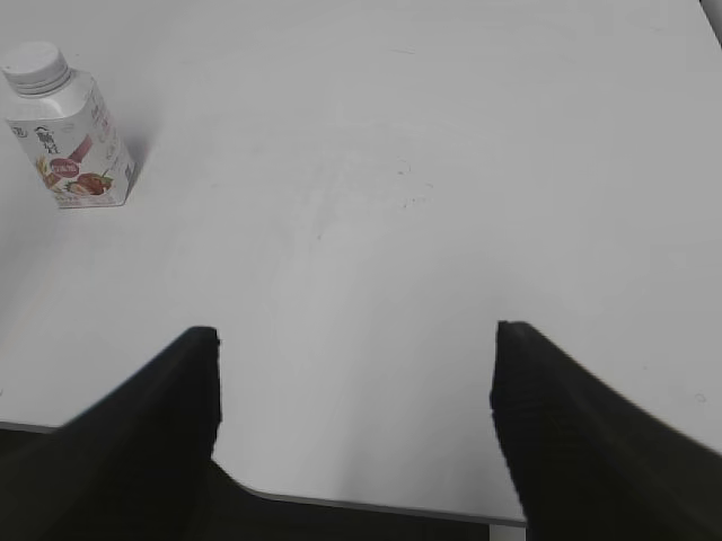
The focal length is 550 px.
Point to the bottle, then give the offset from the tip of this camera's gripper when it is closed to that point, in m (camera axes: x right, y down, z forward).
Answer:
[71, 134], offset (-0.196, -0.104, 0.257)

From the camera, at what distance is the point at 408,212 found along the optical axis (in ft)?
1.402

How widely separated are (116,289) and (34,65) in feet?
0.501

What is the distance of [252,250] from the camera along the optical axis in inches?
16.07

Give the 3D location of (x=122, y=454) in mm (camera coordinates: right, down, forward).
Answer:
(-33, 28, 76)

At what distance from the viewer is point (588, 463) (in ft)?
0.254

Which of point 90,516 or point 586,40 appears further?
point 586,40

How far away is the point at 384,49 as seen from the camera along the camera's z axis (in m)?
0.556

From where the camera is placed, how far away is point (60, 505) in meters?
0.062

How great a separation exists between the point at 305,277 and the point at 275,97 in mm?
207

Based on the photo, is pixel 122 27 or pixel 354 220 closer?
pixel 354 220

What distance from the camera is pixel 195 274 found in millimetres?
397

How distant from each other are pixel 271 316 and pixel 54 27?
0.446m

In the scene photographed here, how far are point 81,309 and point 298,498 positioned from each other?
20.0cm

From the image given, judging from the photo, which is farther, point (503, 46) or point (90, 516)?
point (503, 46)

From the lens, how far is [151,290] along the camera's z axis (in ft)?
1.277

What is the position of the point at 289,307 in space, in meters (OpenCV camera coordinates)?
(-0.051, 0.039, 0.378)

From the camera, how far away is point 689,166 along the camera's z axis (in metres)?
0.447
